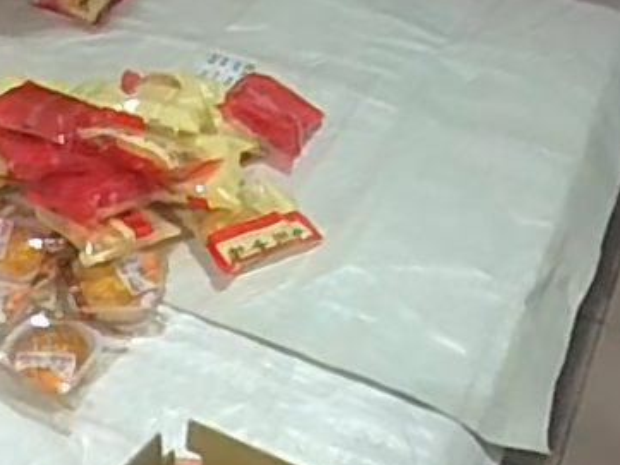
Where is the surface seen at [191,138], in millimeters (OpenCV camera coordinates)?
(-133, -106, 1131)

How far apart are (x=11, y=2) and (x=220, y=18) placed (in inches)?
11.89

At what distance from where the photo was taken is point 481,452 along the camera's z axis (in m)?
0.97

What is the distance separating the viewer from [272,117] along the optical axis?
1.24 meters

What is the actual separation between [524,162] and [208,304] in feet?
1.61

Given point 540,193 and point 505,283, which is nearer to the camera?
point 505,283

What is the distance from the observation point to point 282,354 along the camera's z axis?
1006mm

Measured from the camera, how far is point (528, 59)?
1458 mm

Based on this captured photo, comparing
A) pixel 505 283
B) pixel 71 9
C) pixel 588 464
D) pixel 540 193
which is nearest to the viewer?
pixel 505 283

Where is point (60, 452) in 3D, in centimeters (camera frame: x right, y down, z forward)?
(-22.2, 19.6, 88.8)

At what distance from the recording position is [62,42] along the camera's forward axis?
1.38 m

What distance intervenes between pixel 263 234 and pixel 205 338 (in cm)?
14.7

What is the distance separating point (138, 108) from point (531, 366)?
0.50m

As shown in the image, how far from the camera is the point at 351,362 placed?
104.4 centimetres

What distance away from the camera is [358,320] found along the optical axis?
106.3cm

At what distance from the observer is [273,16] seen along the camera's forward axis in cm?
148.4

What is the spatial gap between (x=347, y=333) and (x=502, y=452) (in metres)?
0.19

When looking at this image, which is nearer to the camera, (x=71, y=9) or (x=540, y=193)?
(x=540, y=193)

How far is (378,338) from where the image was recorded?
1055 millimetres

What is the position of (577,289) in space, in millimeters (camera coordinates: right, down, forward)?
(309, 66, 1196)

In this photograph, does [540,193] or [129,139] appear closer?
[129,139]

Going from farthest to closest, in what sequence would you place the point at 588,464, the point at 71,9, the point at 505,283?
1. the point at 588,464
2. the point at 71,9
3. the point at 505,283

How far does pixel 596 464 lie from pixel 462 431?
3.138 ft
